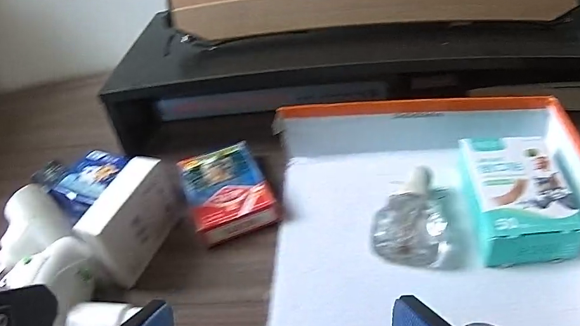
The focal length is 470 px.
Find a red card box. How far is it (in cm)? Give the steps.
Position in the image: (227, 199)
Edges: (189, 206), (267, 180)
Size in the image = sqrt((267 - 189)^2 + (206 - 180)^2) = 82 px
True size: about 6.2 cm
Depth = focal length * true size / size in the image = 470 * 6.2 / 82 = 35.5 cm
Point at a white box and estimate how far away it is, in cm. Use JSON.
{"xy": [131, 218], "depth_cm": 31.3}
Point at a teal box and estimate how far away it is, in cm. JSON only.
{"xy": [521, 202], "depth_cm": 28.1}
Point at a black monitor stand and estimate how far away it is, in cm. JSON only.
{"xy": [369, 66], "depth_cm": 36.1}
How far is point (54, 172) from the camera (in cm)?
41.0
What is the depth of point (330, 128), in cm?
37.7
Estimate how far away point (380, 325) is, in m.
0.271
